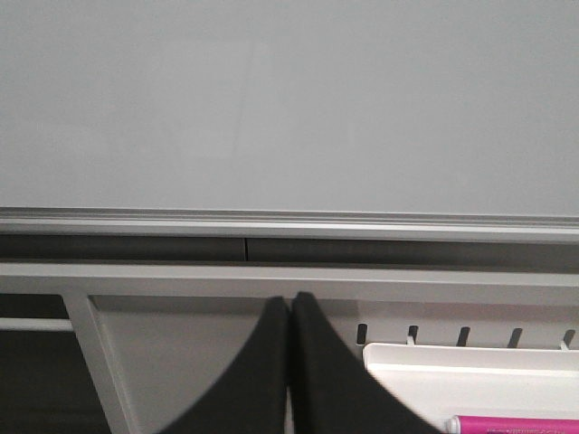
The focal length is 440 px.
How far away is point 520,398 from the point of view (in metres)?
0.36

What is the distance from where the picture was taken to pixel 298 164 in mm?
287

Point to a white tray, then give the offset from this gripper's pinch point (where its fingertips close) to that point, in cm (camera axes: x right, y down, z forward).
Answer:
(470, 383), offset (14.8, 11.6, 25.6)

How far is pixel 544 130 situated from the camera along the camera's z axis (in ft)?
0.91

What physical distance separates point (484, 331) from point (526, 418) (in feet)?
0.23

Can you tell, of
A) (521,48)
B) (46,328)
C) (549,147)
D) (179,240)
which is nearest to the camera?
(521,48)

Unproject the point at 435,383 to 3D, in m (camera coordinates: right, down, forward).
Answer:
(0.119, 0.147, 0.372)

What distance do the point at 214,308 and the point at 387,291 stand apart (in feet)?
0.45

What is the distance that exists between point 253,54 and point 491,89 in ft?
0.47

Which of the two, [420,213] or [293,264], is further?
[293,264]

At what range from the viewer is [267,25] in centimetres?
24.7

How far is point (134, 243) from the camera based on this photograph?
32.7cm

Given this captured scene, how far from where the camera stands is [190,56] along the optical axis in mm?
253

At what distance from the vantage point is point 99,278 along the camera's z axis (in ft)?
1.09

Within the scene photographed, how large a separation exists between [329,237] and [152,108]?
0.14 m

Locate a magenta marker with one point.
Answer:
(510, 423)

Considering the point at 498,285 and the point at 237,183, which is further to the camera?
the point at 498,285

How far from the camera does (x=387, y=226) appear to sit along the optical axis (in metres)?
0.30

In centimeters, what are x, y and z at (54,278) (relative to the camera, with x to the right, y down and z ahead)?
(-17.9, 5.3, 33.4)
